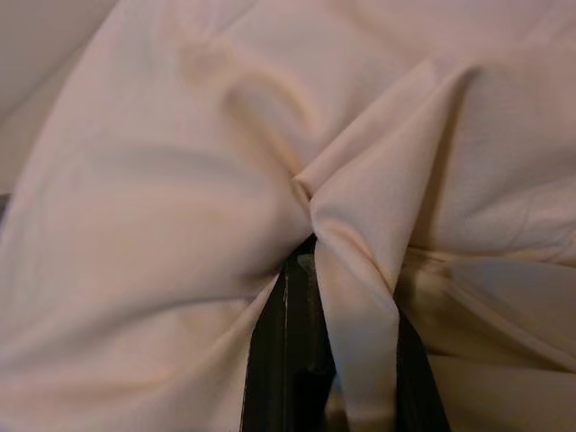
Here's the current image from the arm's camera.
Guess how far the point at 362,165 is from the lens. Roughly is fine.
8 cm
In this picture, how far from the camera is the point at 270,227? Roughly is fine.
9 cm
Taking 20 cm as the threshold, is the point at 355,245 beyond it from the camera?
No
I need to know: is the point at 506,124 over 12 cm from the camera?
No
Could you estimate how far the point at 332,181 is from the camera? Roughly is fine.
8 cm
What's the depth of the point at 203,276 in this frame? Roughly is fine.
9 cm
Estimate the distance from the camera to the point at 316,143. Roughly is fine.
9 cm
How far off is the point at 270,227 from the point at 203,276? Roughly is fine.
2 cm
